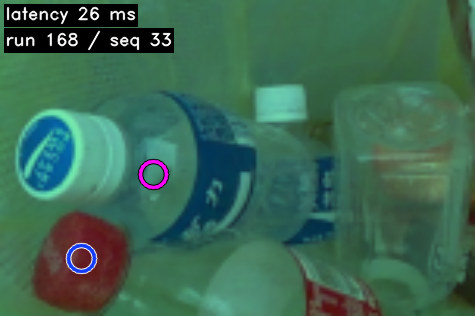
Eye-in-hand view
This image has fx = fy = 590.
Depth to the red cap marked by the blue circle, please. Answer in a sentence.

The range from the camera to the red cap marked by the blue circle is 181 millimeters.

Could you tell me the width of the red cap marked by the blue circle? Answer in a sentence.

The width across the red cap marked by the blue circle works out to 28 millimeters.

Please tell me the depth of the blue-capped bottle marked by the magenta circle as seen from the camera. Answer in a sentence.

Seen from the camera, the blue-capped bottle marked by the magenta circle lies at a depth of 204 millimeters.

